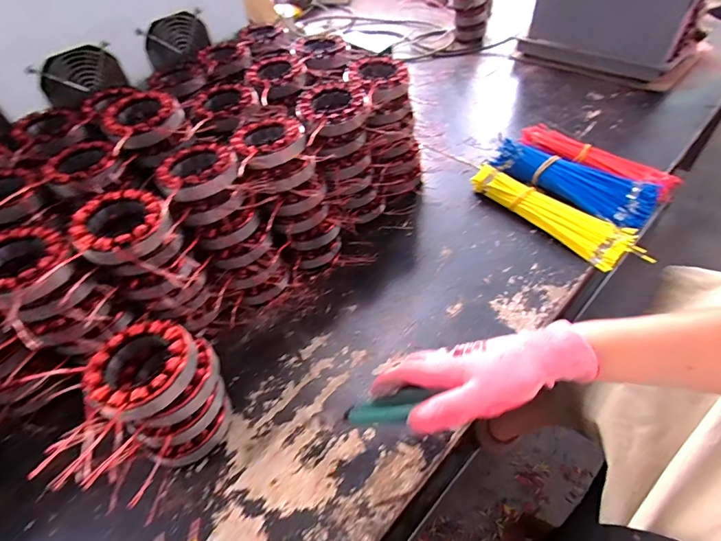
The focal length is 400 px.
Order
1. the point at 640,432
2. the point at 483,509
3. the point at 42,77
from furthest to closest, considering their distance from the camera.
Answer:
the point at 483,509 → the point at 42,77 → the point at 640,432

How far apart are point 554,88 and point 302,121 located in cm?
62.4

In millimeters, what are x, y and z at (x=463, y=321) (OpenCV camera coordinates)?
(125, 62, 488)

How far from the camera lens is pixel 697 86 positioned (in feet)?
2.577

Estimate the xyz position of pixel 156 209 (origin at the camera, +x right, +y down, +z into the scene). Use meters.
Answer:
(-0.204, -0.061, 0.401)

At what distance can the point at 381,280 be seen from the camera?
54.7 centimetres

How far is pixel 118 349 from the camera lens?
0.359 m

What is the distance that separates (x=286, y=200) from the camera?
1.583 feet

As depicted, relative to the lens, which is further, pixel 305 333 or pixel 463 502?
pixel 463 502

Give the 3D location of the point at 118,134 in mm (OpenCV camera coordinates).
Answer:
(-274, -154, 454)

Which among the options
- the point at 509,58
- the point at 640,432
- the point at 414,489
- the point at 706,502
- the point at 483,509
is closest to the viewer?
the point at 414,489

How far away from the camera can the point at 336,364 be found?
467 millimetres

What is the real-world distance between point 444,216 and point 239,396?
385 mm

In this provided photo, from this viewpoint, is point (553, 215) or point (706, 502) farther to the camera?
point (553, 215)

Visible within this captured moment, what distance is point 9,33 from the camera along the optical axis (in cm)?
50.6

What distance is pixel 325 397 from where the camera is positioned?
442 mm

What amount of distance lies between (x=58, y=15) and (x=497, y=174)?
64.7cm

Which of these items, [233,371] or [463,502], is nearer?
[233,371]

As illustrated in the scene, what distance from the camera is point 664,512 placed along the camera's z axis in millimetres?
412

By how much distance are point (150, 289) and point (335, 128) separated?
0.281 m

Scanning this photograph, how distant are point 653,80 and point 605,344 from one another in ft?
2.517

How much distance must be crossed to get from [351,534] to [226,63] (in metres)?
0.655

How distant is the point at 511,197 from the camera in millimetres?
595
